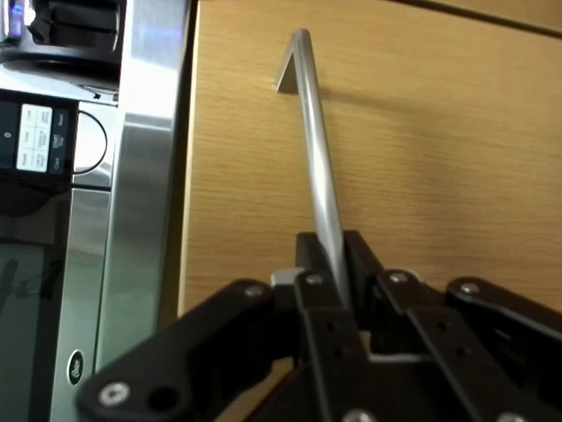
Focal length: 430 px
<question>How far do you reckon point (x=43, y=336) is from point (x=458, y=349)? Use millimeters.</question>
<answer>464 mm.</answer>
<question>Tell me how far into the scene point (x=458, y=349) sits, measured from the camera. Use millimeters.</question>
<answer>93 mm.</answer>
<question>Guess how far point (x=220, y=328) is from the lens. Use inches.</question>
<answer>4.0 in.</answer>
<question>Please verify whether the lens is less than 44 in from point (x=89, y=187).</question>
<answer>Yes.</answer>
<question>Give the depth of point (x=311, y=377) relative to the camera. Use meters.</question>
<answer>0.085 m.</answer>
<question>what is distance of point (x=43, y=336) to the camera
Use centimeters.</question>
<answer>44.0 cm.</answer>
